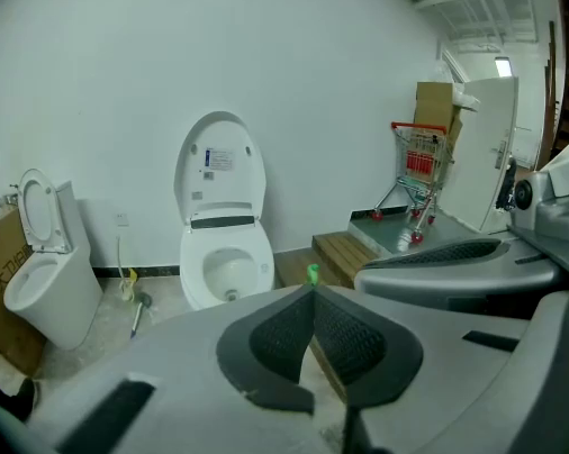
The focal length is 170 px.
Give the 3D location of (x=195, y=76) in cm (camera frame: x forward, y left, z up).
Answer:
(59.4, 45.8, 68.5)

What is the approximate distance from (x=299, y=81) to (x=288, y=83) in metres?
0.072

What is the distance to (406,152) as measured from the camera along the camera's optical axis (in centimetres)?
115.3

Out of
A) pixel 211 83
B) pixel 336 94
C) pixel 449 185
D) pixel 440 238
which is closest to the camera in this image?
pixel 211 83

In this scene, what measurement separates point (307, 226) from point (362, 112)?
3.081 ft

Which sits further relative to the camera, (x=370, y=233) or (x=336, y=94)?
(x=370, y=233)

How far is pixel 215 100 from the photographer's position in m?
0.683

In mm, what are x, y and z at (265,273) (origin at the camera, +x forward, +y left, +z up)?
(652, 72, -178)

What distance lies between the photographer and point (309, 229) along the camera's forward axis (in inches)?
51.10

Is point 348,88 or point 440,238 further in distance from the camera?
point 440,238

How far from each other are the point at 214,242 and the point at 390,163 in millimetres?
1491

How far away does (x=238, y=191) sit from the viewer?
2.832ft

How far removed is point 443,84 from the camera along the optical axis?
0.638m

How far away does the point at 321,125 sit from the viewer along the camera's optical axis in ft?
3.017

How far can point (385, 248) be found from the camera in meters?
1.080

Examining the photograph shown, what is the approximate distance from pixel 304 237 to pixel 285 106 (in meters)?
0.924

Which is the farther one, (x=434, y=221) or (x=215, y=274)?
(x=434, y=221)

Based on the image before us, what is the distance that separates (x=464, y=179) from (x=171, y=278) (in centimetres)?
332.0

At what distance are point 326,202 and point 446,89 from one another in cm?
129.1

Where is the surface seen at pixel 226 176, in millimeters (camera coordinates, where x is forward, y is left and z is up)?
(821, 294, 243)

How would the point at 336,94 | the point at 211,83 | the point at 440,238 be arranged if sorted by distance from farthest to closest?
the point at 440,238 → the point at 336,94 → the point at 211,83

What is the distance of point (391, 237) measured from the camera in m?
1.210

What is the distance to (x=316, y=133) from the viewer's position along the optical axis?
940 millimetres
